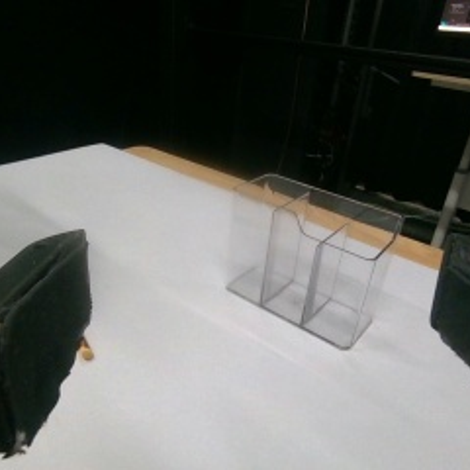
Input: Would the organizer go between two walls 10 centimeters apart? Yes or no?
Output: no
